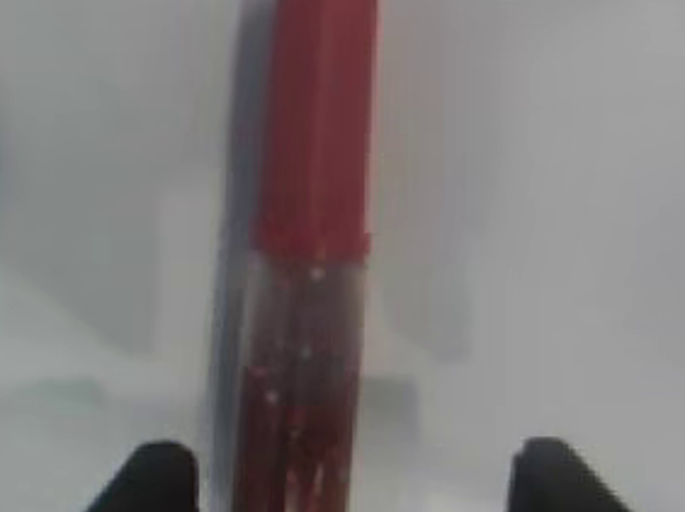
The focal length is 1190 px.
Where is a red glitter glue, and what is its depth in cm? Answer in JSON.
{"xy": [307, 399], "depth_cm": 13.9}
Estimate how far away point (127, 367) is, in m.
0.150
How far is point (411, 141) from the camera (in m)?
0.145
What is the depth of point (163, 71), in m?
0.146
